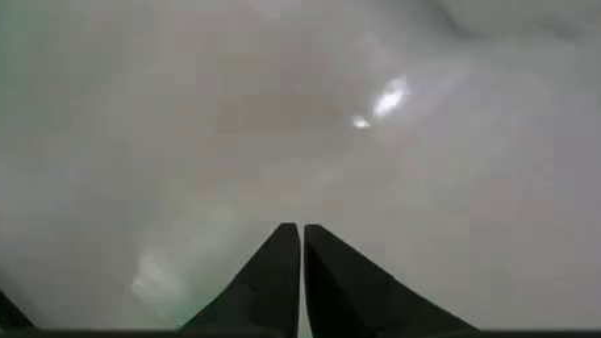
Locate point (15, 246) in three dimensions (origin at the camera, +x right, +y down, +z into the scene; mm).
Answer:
(-206, 56, 289)

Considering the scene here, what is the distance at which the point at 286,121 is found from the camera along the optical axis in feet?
0.884

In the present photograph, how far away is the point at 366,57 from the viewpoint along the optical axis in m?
0.261

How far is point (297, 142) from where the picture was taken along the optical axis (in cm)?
27.2

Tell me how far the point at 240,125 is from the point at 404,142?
0.340 ft

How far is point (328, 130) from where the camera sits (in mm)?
271

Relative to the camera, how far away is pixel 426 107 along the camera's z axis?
268 mm

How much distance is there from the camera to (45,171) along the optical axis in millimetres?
277

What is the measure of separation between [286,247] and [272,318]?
3.0cm

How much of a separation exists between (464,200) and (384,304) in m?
0.233

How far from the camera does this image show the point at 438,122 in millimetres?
270

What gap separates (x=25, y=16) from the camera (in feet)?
0.836

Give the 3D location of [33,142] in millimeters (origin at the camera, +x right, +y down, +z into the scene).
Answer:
(-181, -18, 272)

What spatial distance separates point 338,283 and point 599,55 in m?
0.265

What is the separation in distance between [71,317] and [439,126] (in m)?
0.290

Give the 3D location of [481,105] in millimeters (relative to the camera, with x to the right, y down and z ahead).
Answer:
(109, -38, 267)

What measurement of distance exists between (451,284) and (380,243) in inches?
2.18

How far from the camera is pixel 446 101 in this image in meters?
0.267
